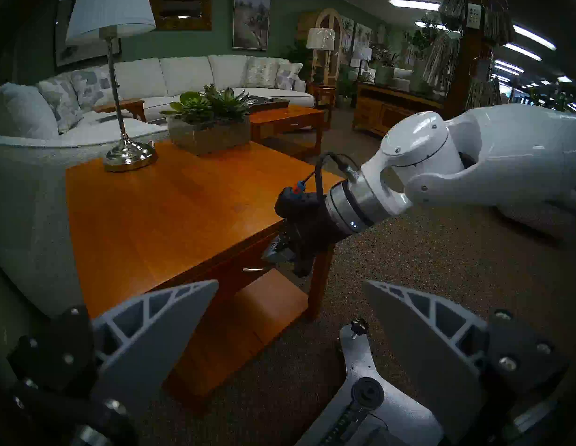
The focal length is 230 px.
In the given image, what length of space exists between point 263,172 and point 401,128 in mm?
379

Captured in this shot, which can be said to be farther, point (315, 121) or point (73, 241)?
point (315, 121)

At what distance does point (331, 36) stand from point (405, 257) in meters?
2.888

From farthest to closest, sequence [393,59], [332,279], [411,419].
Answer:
[393,59], [332,279], [411,419]

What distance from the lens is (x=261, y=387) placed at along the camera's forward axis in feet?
2.289

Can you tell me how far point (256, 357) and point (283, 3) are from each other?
461.9cm

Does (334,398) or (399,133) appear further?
(334,398)

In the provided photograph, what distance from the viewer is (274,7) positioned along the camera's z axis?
3.018 meters

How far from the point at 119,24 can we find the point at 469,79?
7.517 ft

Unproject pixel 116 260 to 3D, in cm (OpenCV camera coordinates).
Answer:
(-25.4, 5.6, 30.8)

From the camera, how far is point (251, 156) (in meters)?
0.654

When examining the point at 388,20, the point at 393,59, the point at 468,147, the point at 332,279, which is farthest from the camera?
the point at 388,20

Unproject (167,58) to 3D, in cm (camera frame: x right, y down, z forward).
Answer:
(-143.2, -195.1, 234.9)

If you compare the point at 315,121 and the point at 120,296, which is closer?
the point at 120,296

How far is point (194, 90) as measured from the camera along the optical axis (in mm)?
2642

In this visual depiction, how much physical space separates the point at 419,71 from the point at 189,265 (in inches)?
124.76

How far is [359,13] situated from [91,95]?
5448 millimetres

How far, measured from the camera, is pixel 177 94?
2514mm

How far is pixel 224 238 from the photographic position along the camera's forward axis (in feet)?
1.194

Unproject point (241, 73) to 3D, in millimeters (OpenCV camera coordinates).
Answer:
(-649, -2087, 2963)

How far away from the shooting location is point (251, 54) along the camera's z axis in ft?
10.546

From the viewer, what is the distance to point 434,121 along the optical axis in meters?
0.220

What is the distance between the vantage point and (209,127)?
628 mm
